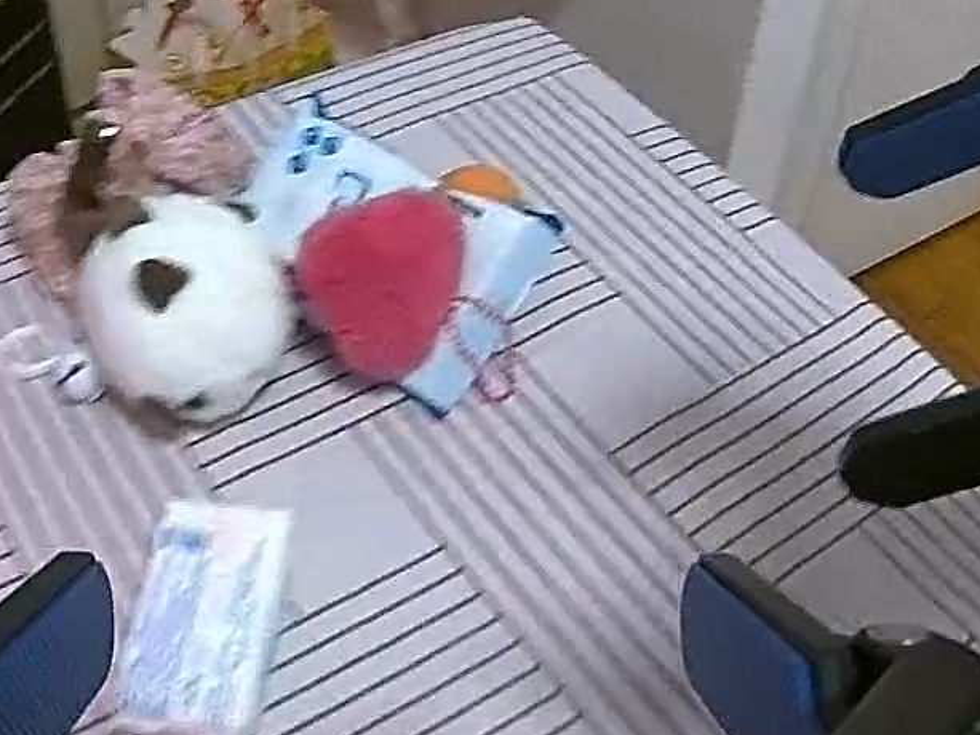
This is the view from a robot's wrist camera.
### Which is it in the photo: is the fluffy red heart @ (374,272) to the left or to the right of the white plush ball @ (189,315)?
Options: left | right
right

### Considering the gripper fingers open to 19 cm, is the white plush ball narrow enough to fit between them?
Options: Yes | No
Yes

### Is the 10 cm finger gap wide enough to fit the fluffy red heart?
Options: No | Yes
Yes

